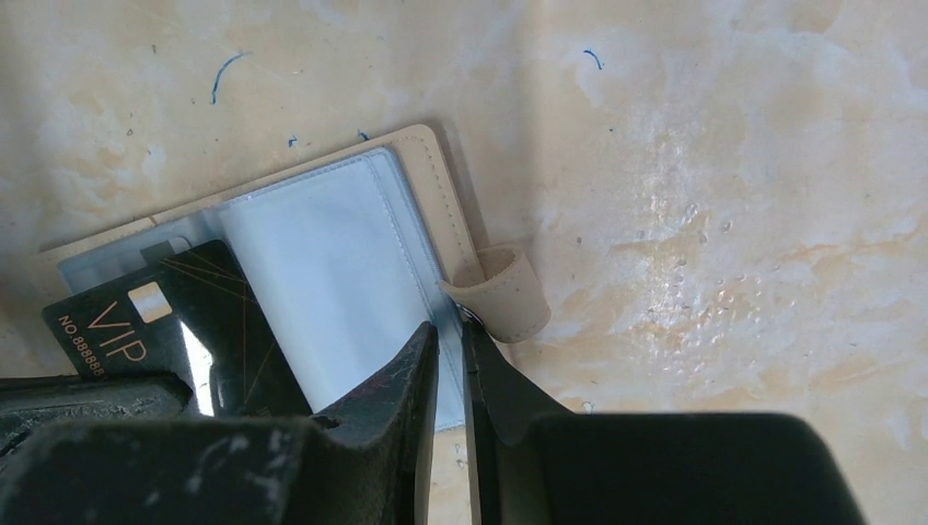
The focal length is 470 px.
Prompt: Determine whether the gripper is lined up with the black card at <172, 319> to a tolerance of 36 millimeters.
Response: Nope

